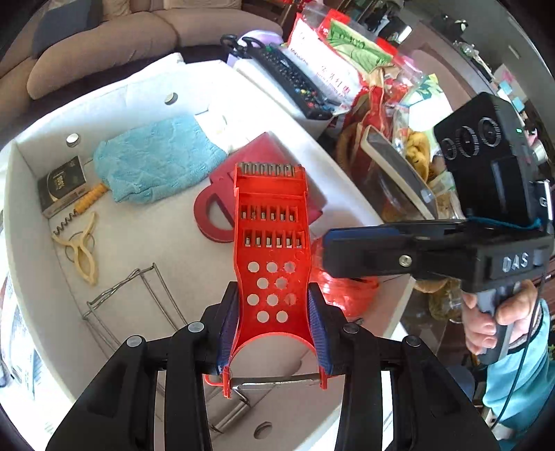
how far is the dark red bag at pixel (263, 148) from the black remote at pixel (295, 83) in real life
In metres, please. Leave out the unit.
0.12
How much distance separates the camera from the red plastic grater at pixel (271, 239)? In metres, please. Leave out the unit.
0.13
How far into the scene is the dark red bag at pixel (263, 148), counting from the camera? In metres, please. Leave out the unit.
0.22
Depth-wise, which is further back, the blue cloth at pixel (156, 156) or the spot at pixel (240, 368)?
blue cloth at pixel (156, 156)
